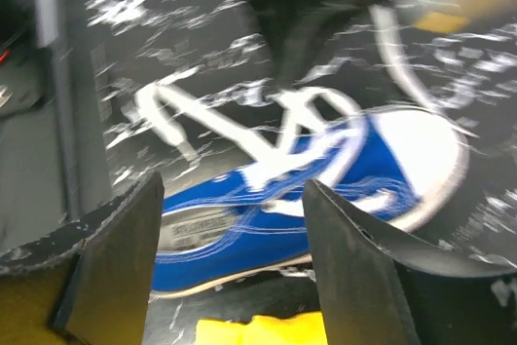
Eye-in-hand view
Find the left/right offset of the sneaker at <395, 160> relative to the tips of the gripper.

Best guess: 11.2 cm to the right.

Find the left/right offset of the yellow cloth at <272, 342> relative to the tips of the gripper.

Best guess: 2.4 cm to the right.

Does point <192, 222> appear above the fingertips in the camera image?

No.

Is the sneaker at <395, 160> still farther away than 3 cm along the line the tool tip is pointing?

yes

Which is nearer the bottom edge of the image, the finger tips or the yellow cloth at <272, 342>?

The yellow cloth at <272, 342> is closer to the bottom edge than the finger tips.

